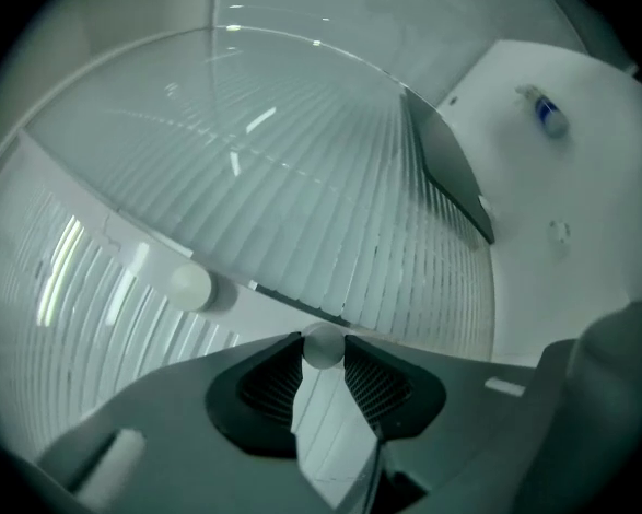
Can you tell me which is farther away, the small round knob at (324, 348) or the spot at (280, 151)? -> The spot at (280, 151)
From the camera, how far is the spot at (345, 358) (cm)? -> 10.2 centimetres
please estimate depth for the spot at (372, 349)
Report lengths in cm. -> 7.7 centimetres
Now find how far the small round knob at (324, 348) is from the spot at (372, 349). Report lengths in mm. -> 36 millimetres
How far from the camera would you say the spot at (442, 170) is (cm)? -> 23.8 centimetres
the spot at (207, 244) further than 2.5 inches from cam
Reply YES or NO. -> YES
